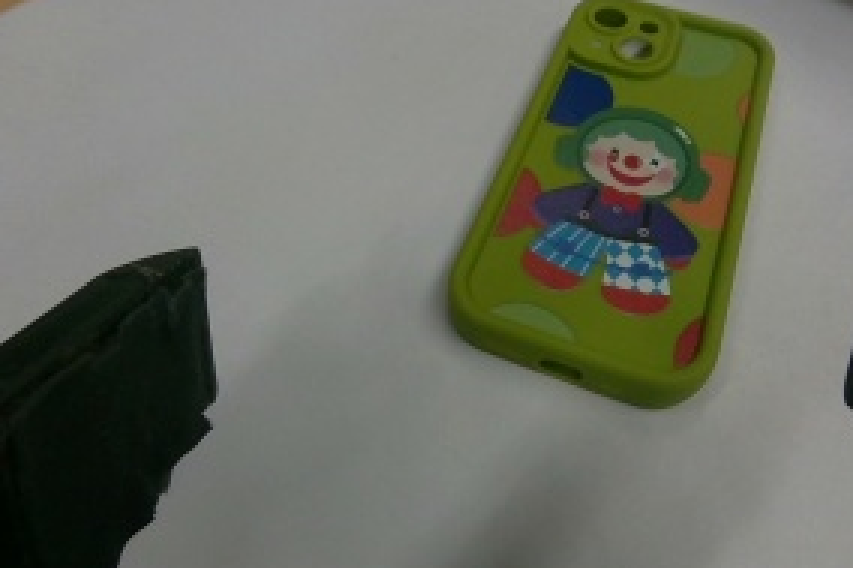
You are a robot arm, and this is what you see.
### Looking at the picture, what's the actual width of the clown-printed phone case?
Maybe 2.9 in.

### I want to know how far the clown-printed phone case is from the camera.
Somewhere near 7.4 in.

